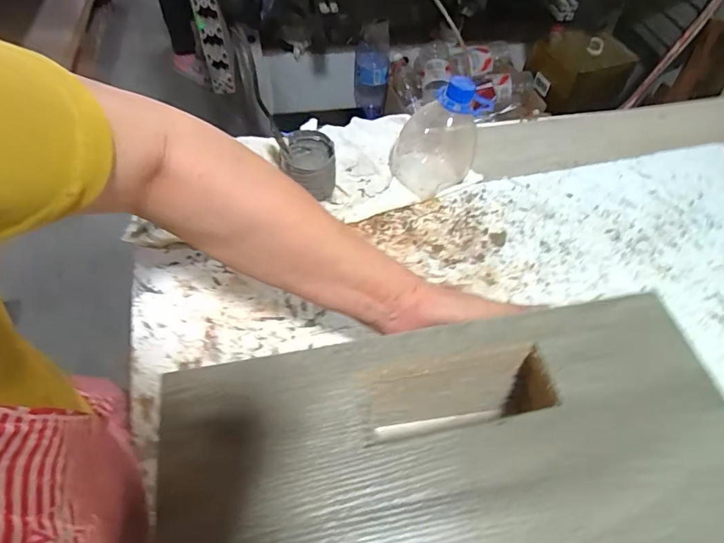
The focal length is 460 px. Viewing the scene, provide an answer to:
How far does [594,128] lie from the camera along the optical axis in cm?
67.5

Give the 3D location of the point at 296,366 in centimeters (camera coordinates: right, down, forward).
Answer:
(-4.4, 6.4, 31.0)

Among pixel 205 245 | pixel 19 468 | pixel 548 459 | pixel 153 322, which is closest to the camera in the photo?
pixel 19 468

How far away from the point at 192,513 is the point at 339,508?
82 mm

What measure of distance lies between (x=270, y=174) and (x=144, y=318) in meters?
0.24

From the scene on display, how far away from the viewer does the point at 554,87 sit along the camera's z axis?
144.3 centimetres

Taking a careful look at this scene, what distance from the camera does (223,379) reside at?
0.995ft

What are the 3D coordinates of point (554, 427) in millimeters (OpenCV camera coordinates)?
(126, 102, 292)

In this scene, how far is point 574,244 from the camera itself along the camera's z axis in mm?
543

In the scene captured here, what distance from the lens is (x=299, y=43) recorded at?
1.44 meters

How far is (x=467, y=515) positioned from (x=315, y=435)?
10.1 cm

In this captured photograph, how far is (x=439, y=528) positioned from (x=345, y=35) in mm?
1596

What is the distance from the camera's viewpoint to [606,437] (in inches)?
11.44

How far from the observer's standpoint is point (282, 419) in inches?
11.33

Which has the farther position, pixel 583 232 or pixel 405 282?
pixel 583 232

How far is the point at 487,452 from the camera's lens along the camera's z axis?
0.28m

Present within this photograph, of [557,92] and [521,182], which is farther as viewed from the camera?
[557,92]

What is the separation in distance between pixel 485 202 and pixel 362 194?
0.16 m

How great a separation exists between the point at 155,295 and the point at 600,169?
591mm

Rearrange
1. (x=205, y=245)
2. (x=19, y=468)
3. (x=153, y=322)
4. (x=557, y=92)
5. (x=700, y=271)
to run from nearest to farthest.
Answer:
1. (x=19, y=468)
2. (x=205, y=245)
3. (x=153, y=322)
4. (x=700, y=271)
5. (x=557, y=92)

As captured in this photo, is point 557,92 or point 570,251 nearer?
point 570,251

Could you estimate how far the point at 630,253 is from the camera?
0.54m

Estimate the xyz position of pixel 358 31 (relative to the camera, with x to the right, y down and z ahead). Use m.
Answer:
(-0.011, -0.806, 1.535)
